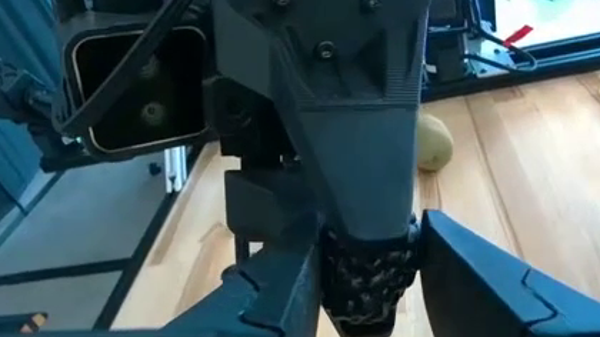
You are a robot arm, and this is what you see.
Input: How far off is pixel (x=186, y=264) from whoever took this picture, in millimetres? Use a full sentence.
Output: Pixel (x=186, y=264) is at a depth of 490 mm.
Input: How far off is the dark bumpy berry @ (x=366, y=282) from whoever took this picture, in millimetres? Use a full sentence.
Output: The dark bumpy berry @ (x=366, y=282) is at a depth of 97 mm.
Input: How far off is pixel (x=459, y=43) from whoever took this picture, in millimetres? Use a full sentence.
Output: Pixel (x=459, y=43) is at a depth of 578 mm.
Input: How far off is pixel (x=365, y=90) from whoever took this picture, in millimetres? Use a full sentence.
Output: Pixel (x=365, y=90) is at a depth of 110 mm.
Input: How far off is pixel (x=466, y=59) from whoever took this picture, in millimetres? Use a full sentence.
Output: Pixel (x=466, y=59) is at a depth of 599 mm.
